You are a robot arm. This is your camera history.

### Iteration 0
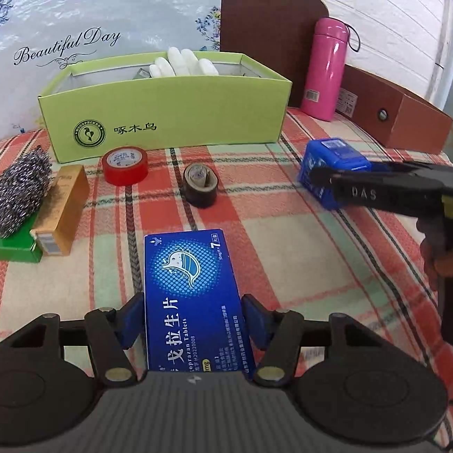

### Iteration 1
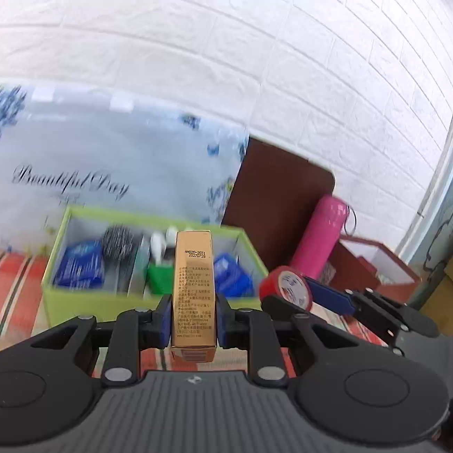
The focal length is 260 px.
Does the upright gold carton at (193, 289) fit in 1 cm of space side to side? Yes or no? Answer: no
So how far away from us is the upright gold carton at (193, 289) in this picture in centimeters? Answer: roughly 14 cm
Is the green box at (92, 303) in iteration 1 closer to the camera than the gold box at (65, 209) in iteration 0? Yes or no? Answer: no
